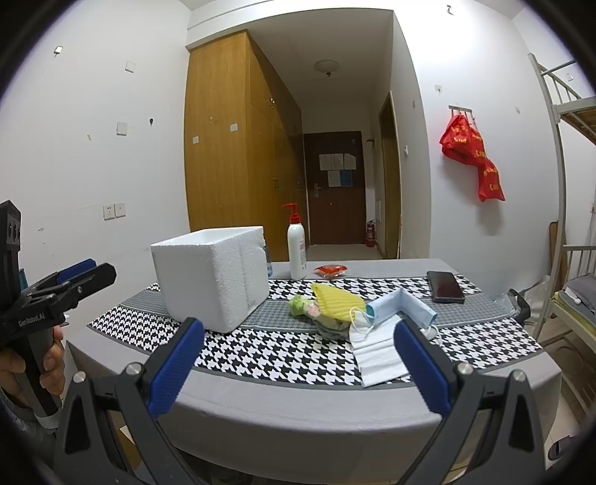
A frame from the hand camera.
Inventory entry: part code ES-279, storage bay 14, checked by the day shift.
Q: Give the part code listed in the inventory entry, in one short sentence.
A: The part code listed is ES-279.
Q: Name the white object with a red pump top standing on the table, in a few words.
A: A pump bottle
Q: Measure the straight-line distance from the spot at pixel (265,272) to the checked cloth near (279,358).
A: about 0.230 meters
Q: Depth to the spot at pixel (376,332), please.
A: about 0.346 meters
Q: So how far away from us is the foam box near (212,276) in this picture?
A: about 0.344 meters
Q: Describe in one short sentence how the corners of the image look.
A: The corners are darkened by the edge of a wide-angle lens.
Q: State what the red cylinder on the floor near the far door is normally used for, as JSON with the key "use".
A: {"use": "putting out fires"}
